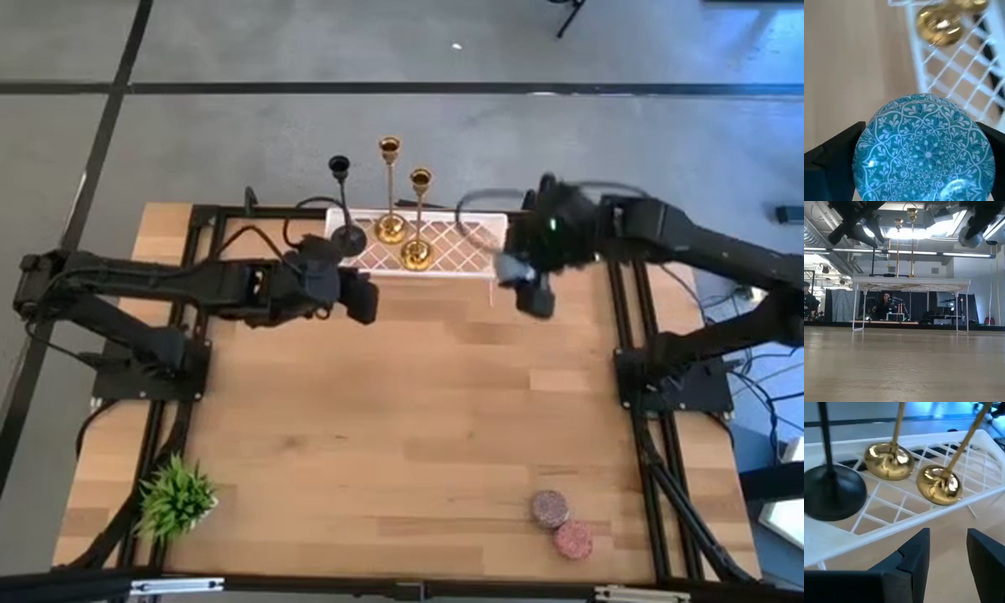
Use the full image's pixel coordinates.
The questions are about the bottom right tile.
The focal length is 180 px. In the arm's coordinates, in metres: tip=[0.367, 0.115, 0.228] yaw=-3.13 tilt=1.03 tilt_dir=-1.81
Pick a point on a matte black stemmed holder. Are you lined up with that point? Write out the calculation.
Matte black stemmed holder: at (829, 491)
Where the gripper would land if lowered vertically: (881, 597)
Offset right in the picture ≈ -0.087 m
Offset up in the picture ≈ 0.062 m
Picture right, in the arm's axes = (cos(yaw), sin(yaw)) = (cos(-3.13), sin(-3.13)) = (-1.000, -0.012)
Picture up, in the arm's axes = (-sin(yaw), cos(yaw)) = (0.012, -1.000)
Move = offset right × picture right + offset up × picture up = -0.087 × (-1.000, -0.012) + 0.062 × (0.012, -1.000) = (0.088, -0.061) m
New position = tip + move = (0.367, 0.115) + (0.088, -0.061) = (0.455, 0.054) m
Distance to move = √(0.088² + (-0.061)²) = 0.107 m
Lined up (within 0.02 m)? 0.107 ≥ 0.02, so no
